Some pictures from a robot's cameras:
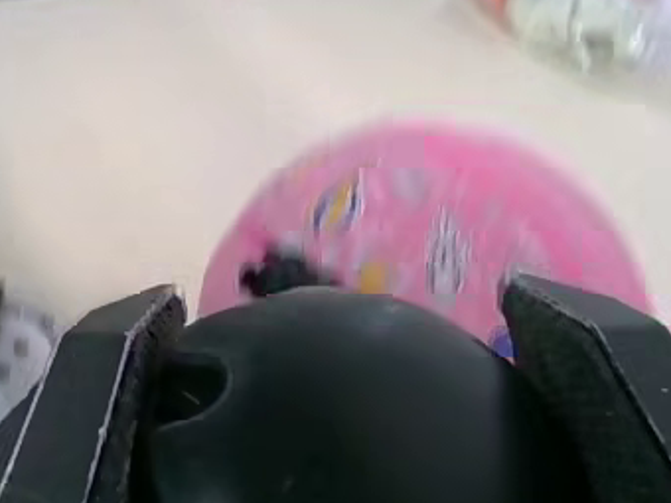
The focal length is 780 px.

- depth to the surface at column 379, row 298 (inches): 3.3
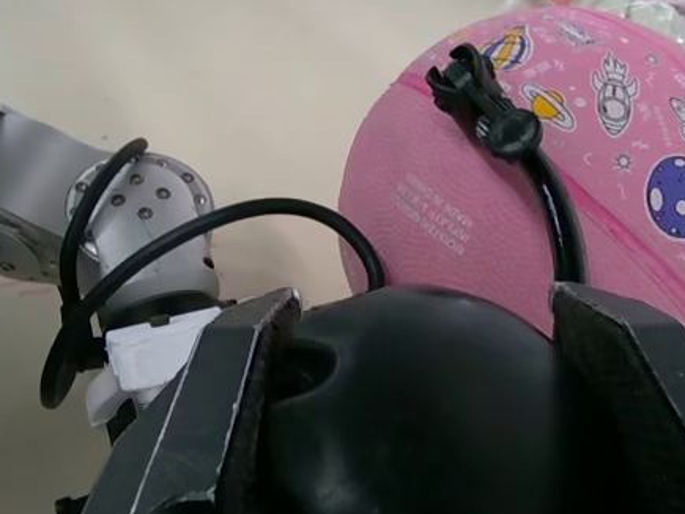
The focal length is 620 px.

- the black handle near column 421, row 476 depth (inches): 2.5
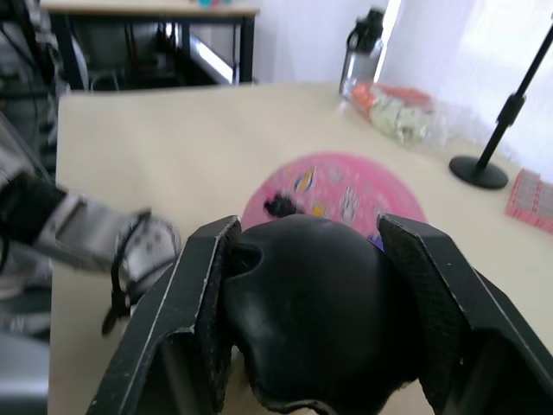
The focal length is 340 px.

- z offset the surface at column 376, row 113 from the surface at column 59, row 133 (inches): 3.9
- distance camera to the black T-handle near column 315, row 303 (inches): 2.6
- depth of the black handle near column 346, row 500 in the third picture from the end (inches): 2.6
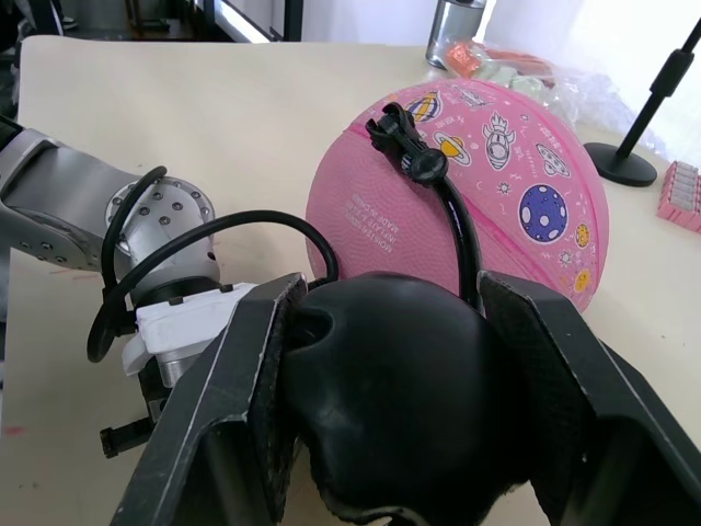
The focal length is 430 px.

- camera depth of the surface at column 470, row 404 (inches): 2.6
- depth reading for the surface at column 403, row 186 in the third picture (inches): 10.8
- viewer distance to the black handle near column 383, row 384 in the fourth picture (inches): 2.6
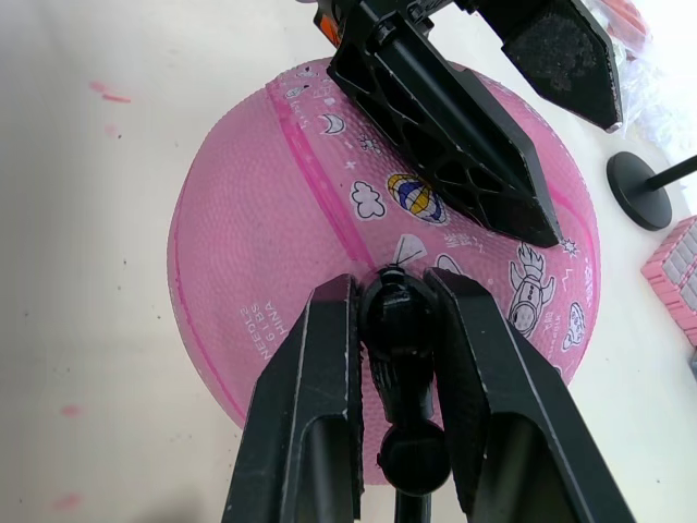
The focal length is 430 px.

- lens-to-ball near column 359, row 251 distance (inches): 4.2
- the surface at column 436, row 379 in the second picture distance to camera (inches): 2.8
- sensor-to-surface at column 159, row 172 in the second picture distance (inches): 10.0
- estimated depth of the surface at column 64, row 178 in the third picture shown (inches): 19.3
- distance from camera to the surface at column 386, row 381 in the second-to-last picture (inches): 2.6
